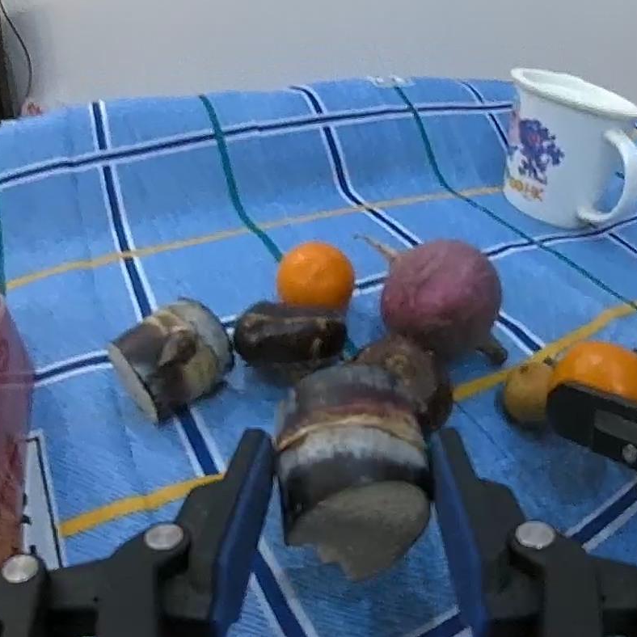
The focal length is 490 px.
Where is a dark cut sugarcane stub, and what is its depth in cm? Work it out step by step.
Location: (353, 471)
Opposite edges: (279, 481), (427, 462)
Size in the image = √((427 − 279)² + (481 − 462)²) = 149 px
Actual size ≈ 3.4 cm
Depth = focal length × actual size / size in the image = 490 × 3.4 / 149 = 11.2 cm
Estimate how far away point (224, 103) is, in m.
0.32
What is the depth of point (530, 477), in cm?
16.6
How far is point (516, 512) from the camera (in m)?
0.09
